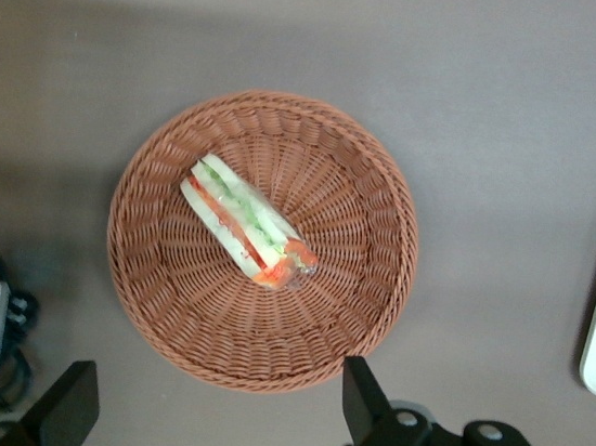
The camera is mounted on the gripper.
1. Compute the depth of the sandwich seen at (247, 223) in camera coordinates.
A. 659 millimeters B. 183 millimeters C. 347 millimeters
C. 347 millimeters
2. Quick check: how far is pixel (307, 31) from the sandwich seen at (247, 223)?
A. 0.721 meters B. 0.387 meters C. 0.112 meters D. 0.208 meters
D. 0.208 meters
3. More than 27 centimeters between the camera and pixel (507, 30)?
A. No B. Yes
B. Yes
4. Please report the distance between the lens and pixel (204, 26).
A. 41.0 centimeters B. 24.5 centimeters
A. 41.0 centimeters
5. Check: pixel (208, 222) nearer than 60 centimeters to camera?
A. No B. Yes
B. Yes
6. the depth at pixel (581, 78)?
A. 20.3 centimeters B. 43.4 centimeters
B. 43.4 centimeters
